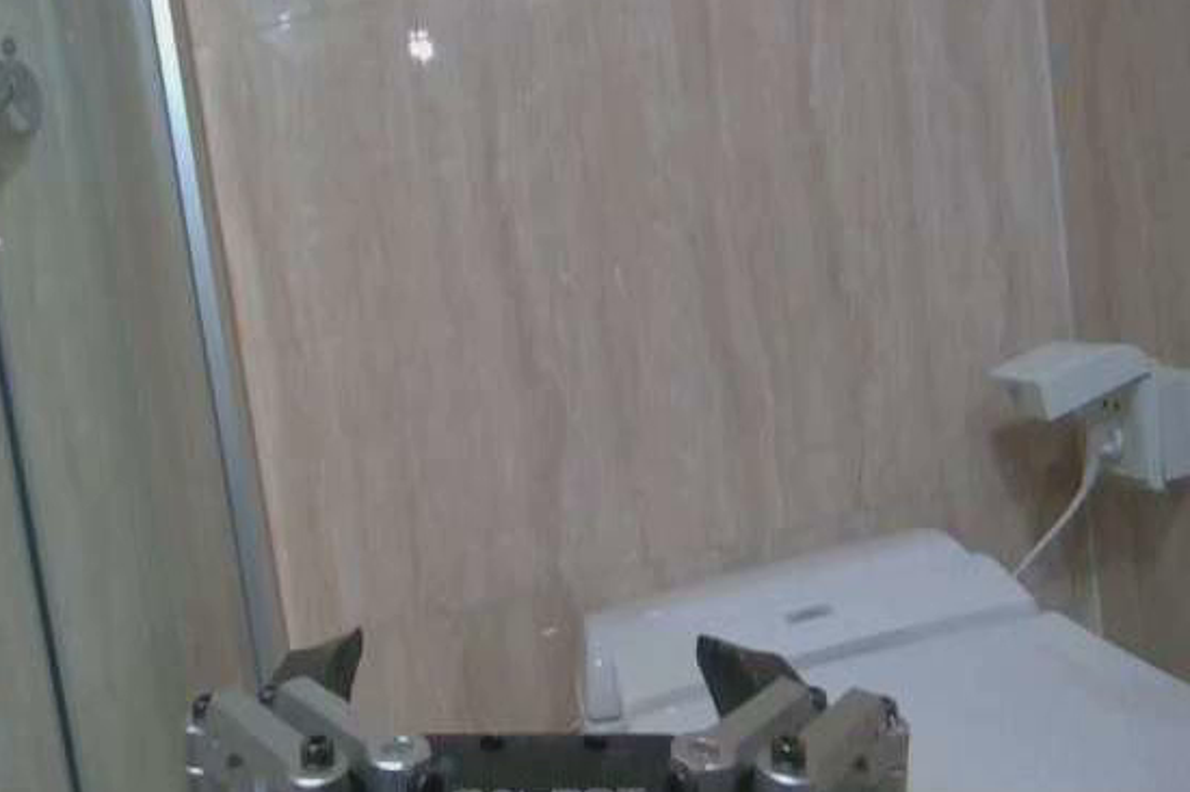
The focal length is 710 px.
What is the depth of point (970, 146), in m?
0.841
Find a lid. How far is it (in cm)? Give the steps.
Position in the image: (855, 598)
Opposite edges: (583, 688), (999, 569)
Apparent span = sqrt((999 - 583)**2 + (688 - 569)**2) = 433 px
Actual span ~ 38.7 cm
Depth = focal length * actual span / apparent span = 710 * 38.7 / 433 = 63.5 cm
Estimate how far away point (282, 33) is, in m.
0.846
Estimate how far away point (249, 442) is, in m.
0.858
